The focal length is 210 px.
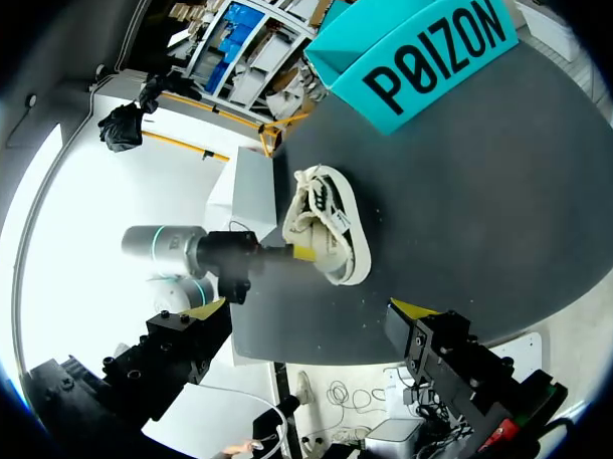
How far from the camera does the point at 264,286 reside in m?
0.597

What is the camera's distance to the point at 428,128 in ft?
0.932

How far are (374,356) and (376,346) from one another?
18mm

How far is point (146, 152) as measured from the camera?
1.489m

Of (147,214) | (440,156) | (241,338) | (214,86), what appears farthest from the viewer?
(214,86)

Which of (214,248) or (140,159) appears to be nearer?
(214,248)

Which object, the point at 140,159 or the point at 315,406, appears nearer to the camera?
the point at 315,406

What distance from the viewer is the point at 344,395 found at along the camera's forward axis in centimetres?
106.2

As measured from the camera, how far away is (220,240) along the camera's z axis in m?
0.316

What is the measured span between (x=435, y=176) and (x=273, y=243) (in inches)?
18.01

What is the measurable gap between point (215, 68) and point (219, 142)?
0.858m

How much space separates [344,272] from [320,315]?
14.4 cm

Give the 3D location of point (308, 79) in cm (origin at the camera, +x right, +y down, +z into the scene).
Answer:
(0.8, -132.3, 153.9)

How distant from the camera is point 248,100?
2046 millimetres

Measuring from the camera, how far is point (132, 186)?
1.350m

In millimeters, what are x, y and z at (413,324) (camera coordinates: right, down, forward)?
(48, 43, 80)

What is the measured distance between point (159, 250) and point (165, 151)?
190.6 centimetres

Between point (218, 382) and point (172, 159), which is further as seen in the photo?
point (172, 159)

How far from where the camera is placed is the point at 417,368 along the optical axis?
6.9 centimetres

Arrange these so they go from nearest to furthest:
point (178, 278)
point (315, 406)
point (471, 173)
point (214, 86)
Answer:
point (471, 173) → point (178, 278) → point (315, 406) → point (214, 86)

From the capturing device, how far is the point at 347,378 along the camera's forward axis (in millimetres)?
1091

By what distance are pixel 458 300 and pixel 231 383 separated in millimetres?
1703

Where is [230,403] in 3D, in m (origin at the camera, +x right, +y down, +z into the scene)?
(-0.598, 1.354, 1.158)
